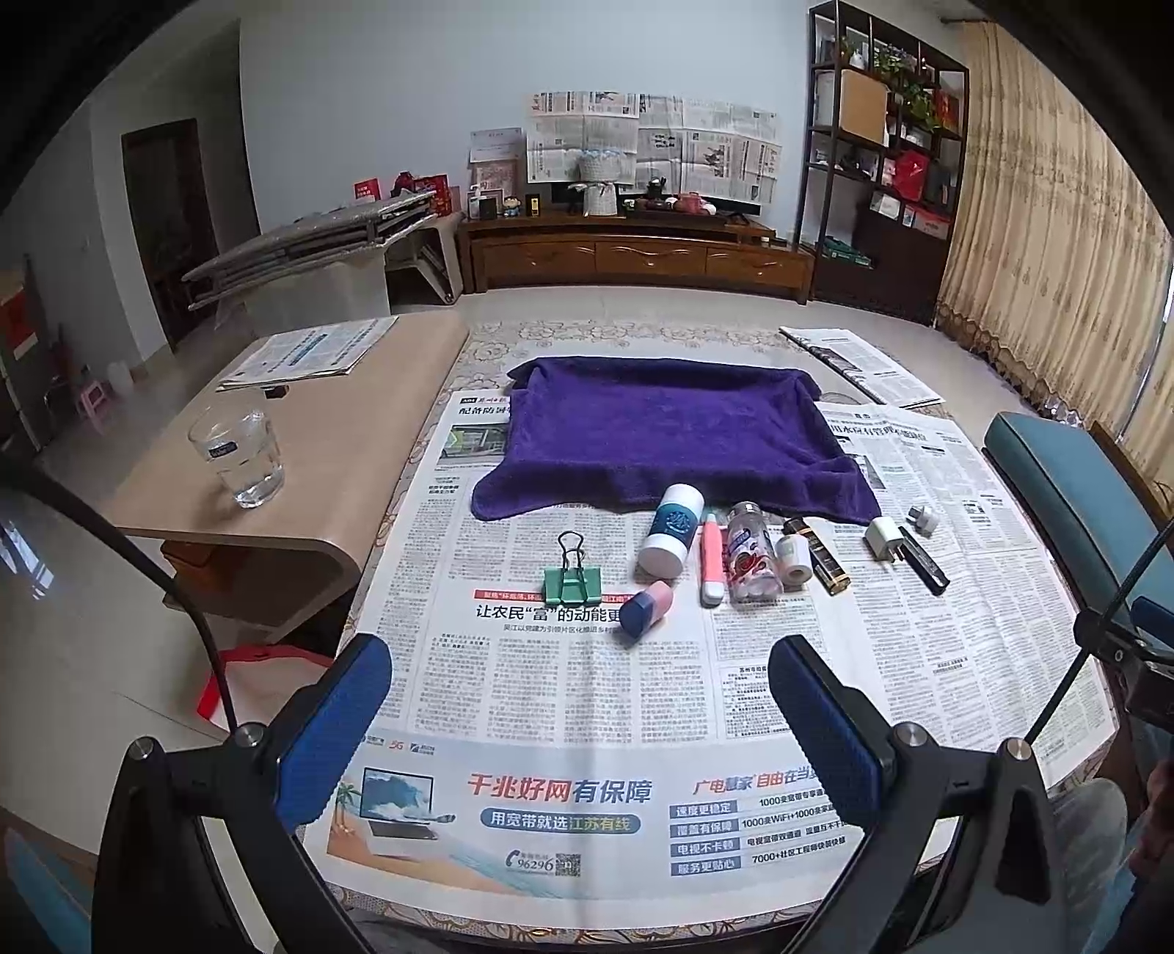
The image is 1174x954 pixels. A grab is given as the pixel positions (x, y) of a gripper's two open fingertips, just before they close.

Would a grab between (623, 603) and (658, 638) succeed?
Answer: Yes

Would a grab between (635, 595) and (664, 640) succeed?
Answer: Yes

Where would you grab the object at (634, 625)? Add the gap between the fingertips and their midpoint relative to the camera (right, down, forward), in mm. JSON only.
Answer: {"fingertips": [[593, 624], [693, 608]], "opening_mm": 75, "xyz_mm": [45, 75, 314]}

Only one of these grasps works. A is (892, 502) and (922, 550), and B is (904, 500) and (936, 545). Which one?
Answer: B

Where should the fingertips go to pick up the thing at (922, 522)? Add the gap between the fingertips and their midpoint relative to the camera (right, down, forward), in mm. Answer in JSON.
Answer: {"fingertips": [[891, 506], [950, 537]], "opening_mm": 81, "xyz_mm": [357, 11, 376]}

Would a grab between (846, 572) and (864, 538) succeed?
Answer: No

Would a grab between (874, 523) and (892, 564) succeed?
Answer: Yes

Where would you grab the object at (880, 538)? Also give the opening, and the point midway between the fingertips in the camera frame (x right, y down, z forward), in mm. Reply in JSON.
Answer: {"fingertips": [[846, 523], [914, 562]], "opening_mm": 81, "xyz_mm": [282, 30, 358]}

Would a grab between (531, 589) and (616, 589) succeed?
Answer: Yes

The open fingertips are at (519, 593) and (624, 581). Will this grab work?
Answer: Yes

